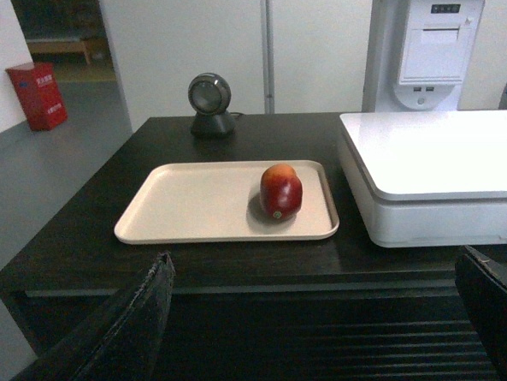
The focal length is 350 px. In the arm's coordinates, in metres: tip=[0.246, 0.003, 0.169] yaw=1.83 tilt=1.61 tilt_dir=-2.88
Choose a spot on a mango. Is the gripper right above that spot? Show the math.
Mango: pixel (282, 192)
Going straight down, the gripper lands: below the picture
Offset right in the picture ≈ -0.008 m
Offset up in the picture ≈ 0.323 m
Picture right, in the arm's axes = (cos(yaw), sin(yaw)) = (cos(1.83), sin(1.83)) = (-0.256, 0.967)
Picture up, in the arm's axes = (-sin(yaw), cos(yaw)) = (-0.967, -0.256)
Move = offset right · picture right + offset up · picture up = -0.008 · (-0.256, 0.967) + 0.323 · (-0.967, -0.256) = (-0.310, -0.090) m
Goal = tip + move = (0.246, 0.003) + (-0.310, -0.090) = (-0.064, -0.087) m
Distance to move = √((-0.310)² + (-0.090)²) = 0.323 m
Lined up (within 0.02 m)? 0.323 ≥ 0.02, so no
